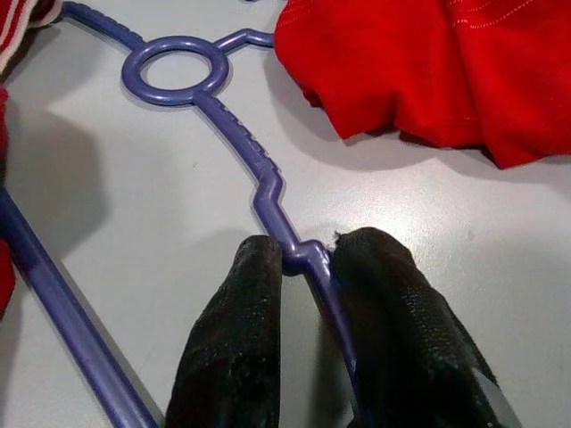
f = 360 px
Q: distance between the surface at <525, 20> and the surface at <293, 305>?

123 mm

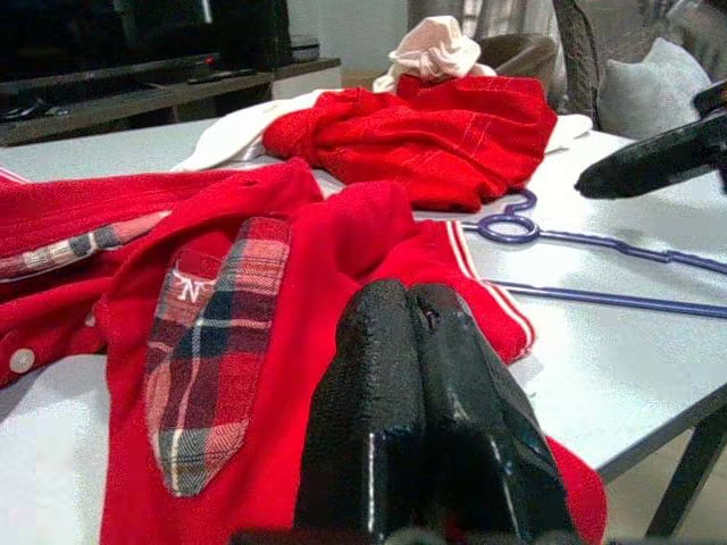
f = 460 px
Q: distance between the surface at <369, 351> and the surface at <90, 309>?

214 mm

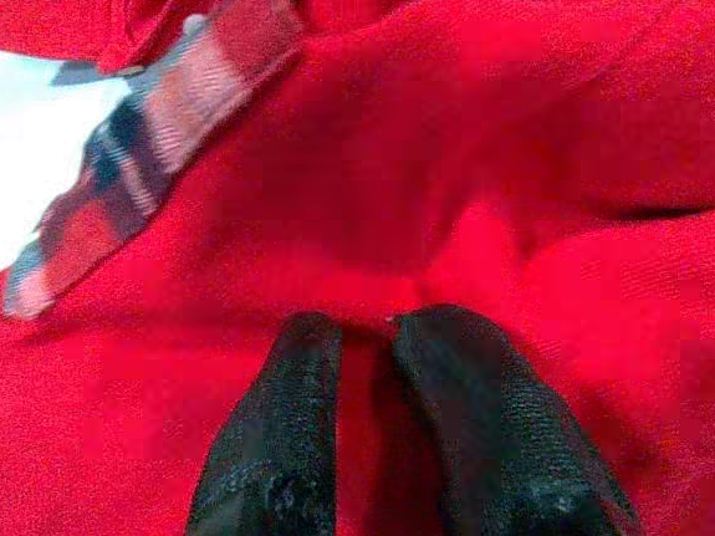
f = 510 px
Q: distance between the surface at <685, 35> and the surface at <688, 351>?

50 mm

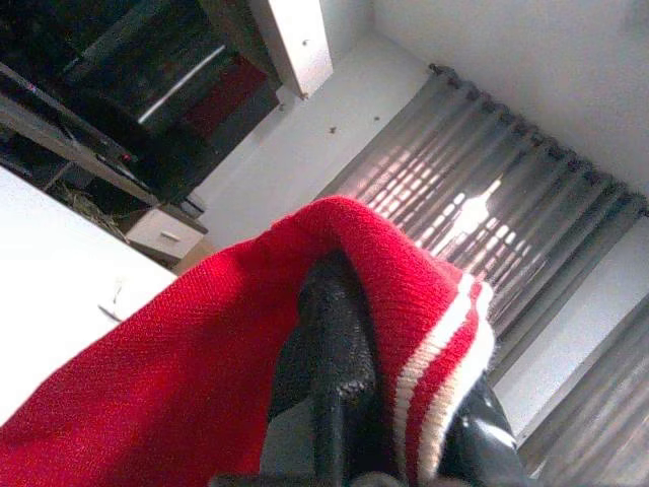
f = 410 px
Q: distance between the surface at <140, 377> and the surface at <228, 297>?

27 mm

